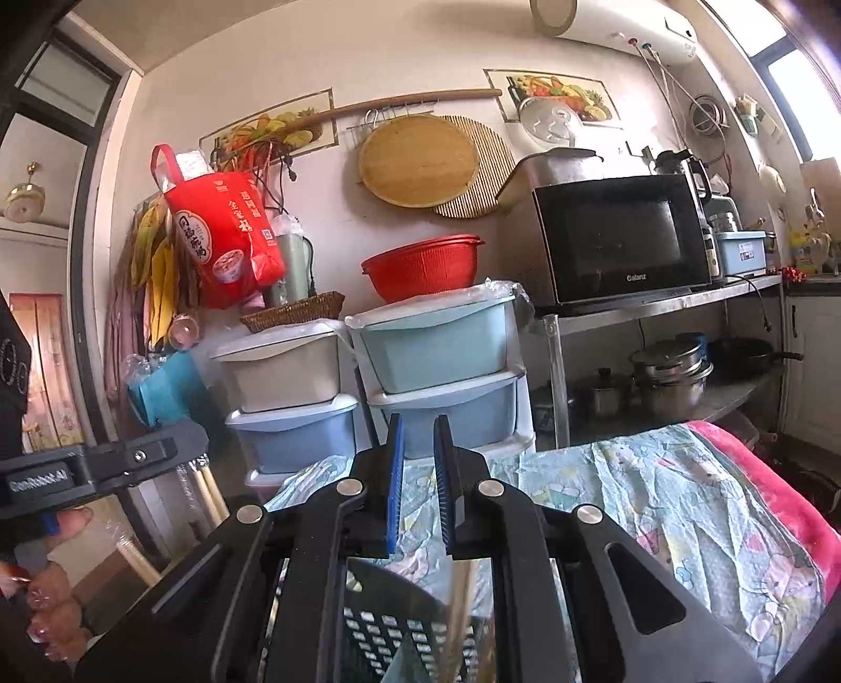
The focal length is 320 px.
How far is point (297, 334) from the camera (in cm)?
63.6
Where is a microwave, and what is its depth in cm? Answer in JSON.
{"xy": [588, 240], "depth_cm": 57.5}
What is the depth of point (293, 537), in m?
0.066
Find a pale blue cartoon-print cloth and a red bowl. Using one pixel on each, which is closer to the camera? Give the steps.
Pale blue cartoon-print cloth: at (667, 487), depth ≈ 28.9 cm
Red bowl: at (442, 264), depth ≈ 65.0 cm
Comparison: 28.9 < 65.0
Answer: pale blue cartoon-print cloth
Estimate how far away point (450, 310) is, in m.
0.597
